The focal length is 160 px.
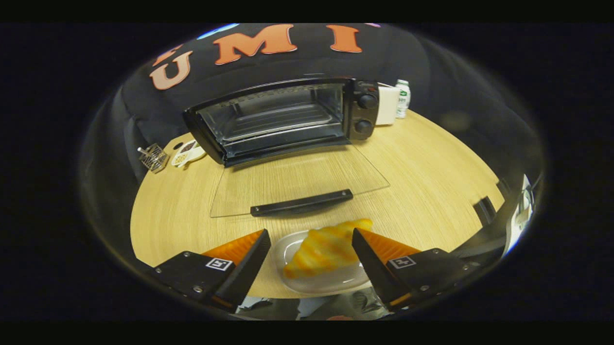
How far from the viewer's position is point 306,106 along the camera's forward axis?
0.47 m

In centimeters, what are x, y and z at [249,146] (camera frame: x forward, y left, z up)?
(35.4, 13.6, 7.0)

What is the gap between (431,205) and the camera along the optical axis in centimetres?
23.0

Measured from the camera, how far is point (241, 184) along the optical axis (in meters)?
0.33

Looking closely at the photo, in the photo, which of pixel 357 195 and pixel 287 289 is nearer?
pixel 287 289

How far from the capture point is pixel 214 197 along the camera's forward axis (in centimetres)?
30.2

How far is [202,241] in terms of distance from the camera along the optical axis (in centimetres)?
22.5

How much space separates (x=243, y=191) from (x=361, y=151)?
0.29 m

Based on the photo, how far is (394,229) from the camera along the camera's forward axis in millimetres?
213

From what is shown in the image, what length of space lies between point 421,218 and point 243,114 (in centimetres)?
57.2

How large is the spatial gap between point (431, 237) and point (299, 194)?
260 millimetres

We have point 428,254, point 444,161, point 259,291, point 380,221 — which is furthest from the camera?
point 444,161

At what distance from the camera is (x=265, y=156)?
358 millimetres

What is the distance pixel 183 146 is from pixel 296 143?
46.4 centimetres

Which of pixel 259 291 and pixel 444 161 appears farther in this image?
pixel 444 161

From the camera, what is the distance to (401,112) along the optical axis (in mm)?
470

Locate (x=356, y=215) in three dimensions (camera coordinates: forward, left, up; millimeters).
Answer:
(244, -81, -81)

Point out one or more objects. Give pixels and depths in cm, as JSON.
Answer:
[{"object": "bottle", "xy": [403, 97], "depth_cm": 41.1}]
